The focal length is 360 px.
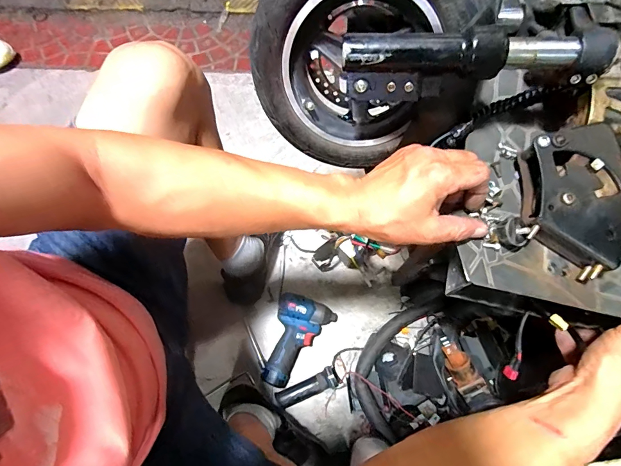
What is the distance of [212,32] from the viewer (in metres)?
1.073

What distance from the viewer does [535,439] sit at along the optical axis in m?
0.300

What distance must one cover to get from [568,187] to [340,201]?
8.36 inches

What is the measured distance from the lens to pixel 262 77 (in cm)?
40.2

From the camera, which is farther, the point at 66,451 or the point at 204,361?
the point at 204,361

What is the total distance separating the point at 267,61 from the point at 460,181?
0.240m

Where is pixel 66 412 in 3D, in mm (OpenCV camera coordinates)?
(-175, 128, 256)

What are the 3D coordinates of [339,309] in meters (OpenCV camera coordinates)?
(0.064, 0.171, 0.803)

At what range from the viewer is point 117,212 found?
31.1cm

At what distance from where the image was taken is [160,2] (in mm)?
1099

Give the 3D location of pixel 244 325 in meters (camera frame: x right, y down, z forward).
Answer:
(-0.148, 0.208, 0.802)

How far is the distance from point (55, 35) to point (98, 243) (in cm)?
102.7

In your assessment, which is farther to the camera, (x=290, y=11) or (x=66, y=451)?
(x=290, y=11)

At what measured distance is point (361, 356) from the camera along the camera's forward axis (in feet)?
2.459

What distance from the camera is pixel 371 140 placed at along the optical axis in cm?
44.2

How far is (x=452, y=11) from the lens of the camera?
34.0 cm

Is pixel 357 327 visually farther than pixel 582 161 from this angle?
Yes

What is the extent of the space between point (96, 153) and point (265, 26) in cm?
21.1

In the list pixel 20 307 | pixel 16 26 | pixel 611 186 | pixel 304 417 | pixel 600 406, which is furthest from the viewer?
pixel 16 26

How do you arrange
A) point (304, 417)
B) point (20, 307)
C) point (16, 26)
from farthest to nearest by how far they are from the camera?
1. point (16, 26)
2. point (304, 417)
3. point (20, 307)

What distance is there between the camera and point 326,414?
2.409 ft

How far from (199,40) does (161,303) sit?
877 millimetres

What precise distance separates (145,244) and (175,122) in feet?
0.548
